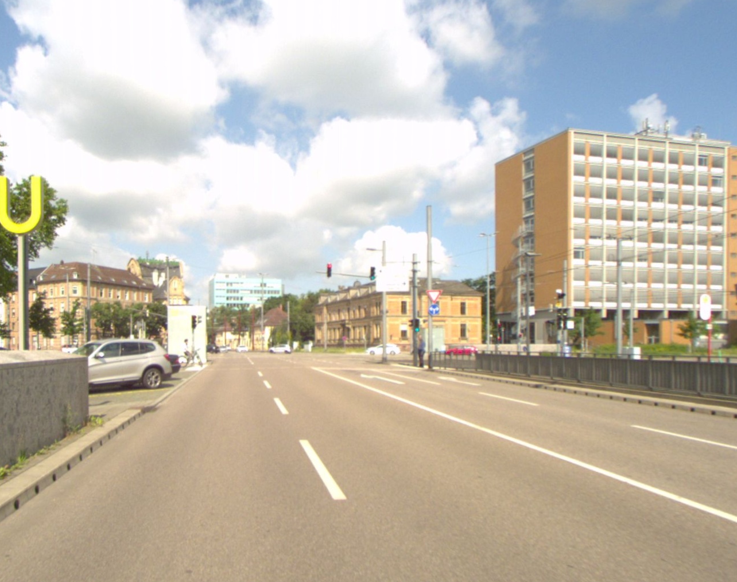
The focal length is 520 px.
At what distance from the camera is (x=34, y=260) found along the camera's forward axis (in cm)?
4274

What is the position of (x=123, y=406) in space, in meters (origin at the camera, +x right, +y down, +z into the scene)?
(-6.25, 2.91, 12.09)

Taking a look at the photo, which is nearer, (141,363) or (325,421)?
(325,421)

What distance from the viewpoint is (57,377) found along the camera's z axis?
676cm

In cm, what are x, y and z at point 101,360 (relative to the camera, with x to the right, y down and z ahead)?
(-785, 197, 1390)

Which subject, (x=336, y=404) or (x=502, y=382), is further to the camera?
(x=502, y=382)

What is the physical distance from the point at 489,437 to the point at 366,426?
83.6 inches

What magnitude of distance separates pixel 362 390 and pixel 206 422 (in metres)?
7.10

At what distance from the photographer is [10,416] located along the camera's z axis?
5138 mm

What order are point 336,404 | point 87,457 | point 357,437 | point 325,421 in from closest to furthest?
point 87,457, point 357,437, point 325,421, point 336,404

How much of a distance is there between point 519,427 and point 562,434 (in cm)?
80

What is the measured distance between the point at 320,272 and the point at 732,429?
23.7m

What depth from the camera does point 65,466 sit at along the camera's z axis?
5757 mm

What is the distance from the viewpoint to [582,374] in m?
18.0

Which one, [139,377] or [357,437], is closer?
[357,437]

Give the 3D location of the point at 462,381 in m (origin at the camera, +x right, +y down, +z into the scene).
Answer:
(3.36, 3.65, 21.73)

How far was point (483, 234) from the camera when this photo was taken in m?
68.0

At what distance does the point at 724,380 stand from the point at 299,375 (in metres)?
14.2

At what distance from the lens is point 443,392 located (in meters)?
16.8

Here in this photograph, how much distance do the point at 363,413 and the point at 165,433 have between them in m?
4.43

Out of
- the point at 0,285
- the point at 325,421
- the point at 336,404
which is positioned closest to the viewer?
the point at 325,421

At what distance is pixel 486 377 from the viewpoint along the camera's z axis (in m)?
23.4

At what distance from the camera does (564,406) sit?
46.8ft
